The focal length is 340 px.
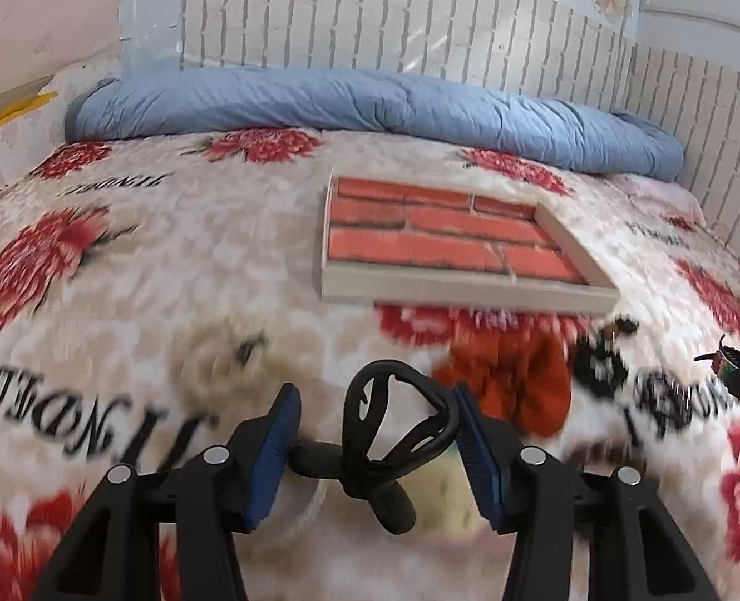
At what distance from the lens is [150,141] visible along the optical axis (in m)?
0.673

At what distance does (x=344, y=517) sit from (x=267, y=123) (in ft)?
2.696

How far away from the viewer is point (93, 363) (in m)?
0.201

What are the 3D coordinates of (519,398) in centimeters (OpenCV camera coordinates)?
(9.3, 6.1, 19.4)

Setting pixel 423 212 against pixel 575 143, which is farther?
pixel 575 143

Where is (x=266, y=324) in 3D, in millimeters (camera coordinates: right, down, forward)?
(-82, 19, 263)

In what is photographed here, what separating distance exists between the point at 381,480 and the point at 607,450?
7.79 inches

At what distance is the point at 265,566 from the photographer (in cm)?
12.9

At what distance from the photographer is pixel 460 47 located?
963 millimetres

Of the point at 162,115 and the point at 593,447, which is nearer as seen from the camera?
the point at 593,447

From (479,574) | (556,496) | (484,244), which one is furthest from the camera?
(484,244)

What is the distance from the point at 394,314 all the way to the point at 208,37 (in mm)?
1260

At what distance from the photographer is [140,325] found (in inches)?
9.42

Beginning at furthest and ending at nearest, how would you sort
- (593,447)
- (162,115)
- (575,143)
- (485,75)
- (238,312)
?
(485,75) > (575,143) > (162,115) > (238,312) > (593,447)

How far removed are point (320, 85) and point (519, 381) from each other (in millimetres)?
808

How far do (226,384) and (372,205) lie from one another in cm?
31.6

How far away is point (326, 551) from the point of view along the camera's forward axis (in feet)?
0.467

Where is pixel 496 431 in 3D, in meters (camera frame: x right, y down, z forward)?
(0.035, 0.036, 0.086)

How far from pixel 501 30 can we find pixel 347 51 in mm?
579

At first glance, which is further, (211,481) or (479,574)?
(479,574)

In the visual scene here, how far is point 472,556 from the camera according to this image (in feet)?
0.464

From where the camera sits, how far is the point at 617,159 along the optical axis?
30.14 inches

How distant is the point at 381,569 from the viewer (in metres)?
0.137
